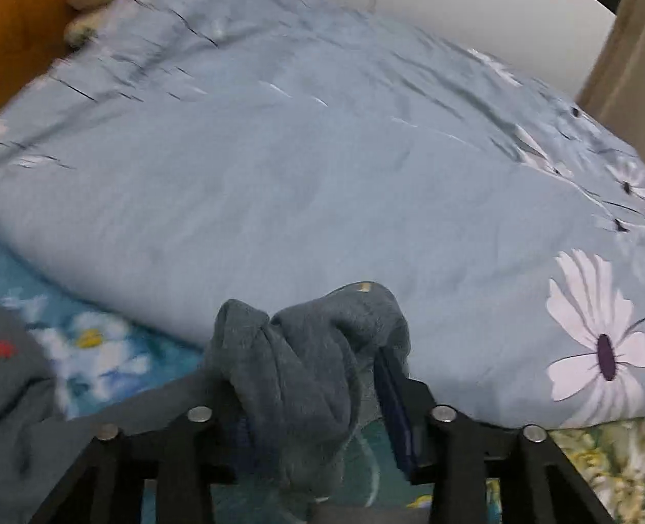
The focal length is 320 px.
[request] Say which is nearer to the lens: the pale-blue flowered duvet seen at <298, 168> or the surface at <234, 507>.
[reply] The surface at <234, 507>.
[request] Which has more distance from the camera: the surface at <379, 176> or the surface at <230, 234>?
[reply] The surface at <379, 176> is more distant.
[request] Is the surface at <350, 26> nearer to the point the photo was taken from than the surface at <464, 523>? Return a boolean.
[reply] false
